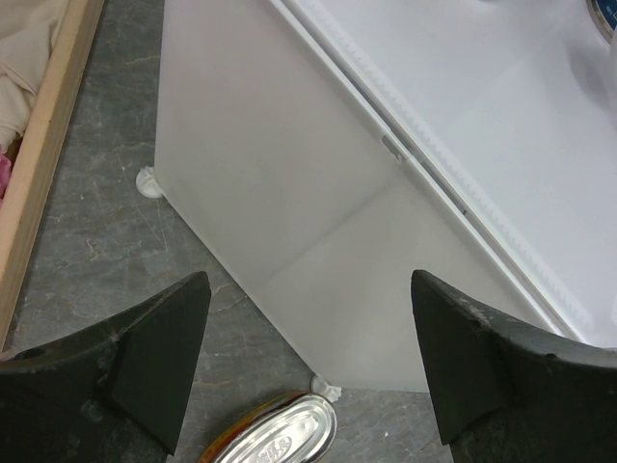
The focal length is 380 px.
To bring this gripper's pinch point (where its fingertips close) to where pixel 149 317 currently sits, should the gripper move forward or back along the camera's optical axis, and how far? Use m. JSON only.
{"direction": "back", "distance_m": 0.052}

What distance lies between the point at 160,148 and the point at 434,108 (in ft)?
0.850

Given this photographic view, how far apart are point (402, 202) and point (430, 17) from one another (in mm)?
113

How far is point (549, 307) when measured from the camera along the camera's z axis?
0.164 metres

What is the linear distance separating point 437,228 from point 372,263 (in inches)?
2.32

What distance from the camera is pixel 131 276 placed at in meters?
0.385

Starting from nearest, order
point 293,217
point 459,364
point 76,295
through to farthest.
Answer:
point 459,364
point 293,217
point 76,295

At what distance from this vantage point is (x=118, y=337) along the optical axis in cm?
8.4

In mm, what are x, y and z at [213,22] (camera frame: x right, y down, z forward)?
(-54, -111, 198)

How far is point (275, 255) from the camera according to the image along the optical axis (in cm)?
31.3

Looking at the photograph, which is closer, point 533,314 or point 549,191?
point 533,314

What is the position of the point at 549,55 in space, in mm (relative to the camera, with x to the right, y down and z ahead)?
(165, -123, 261)

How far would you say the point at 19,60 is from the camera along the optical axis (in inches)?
13.58

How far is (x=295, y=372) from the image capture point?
0.420m

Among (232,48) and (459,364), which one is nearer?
(459,364)

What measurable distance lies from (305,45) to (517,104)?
133 mm

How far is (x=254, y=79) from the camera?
20.4 cm

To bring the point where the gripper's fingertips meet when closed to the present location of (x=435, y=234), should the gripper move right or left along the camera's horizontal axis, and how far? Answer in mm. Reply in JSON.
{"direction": "right", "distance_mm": 61}

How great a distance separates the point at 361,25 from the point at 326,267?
0.154 meters

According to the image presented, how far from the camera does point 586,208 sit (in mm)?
207

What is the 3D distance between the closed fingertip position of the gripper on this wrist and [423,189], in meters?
0.068

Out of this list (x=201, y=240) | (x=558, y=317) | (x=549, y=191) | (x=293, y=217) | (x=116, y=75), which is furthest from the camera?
(x=116, y=75)

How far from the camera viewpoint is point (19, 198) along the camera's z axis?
1.054 feet

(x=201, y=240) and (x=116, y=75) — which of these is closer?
(x=201, y=240)

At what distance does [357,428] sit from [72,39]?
525 mm

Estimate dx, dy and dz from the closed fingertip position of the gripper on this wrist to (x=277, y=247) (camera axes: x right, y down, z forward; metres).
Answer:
(-0.028, -0.006, 0.153)

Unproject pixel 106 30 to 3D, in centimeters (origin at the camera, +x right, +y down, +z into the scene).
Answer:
(-25.9, -25.0, 46.3)
